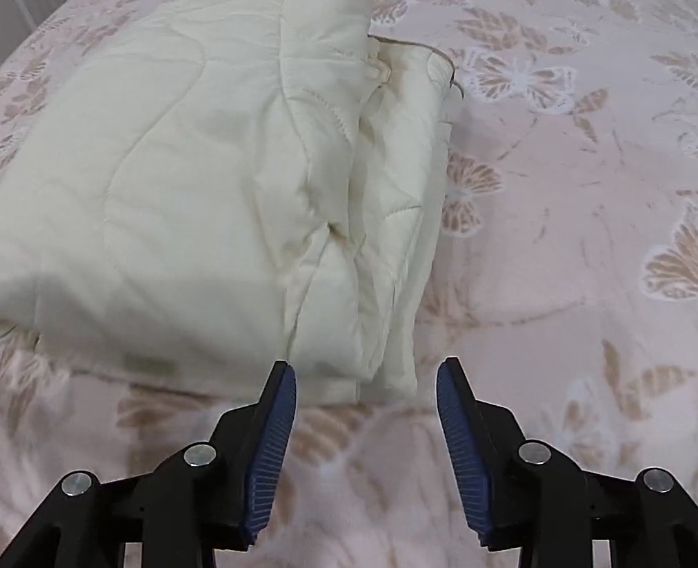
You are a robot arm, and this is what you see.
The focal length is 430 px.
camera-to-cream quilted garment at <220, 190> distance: 0.146 m
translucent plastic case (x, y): not in frame
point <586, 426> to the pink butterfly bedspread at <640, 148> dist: 0.235 m
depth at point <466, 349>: 0.217 m
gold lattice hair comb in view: false
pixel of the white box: not in frame
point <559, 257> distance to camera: 0.238 m
